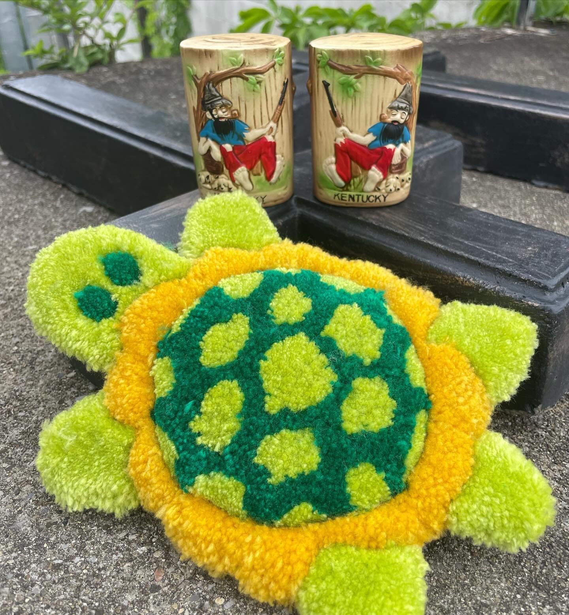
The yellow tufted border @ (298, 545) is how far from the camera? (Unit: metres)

0.529 meters

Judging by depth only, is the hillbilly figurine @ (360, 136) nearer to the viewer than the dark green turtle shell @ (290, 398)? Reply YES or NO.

NO

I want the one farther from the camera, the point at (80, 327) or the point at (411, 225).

the point at (411, 225)

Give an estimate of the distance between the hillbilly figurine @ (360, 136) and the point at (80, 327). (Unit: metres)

0.271 meters

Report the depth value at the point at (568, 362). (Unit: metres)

0.647 meters

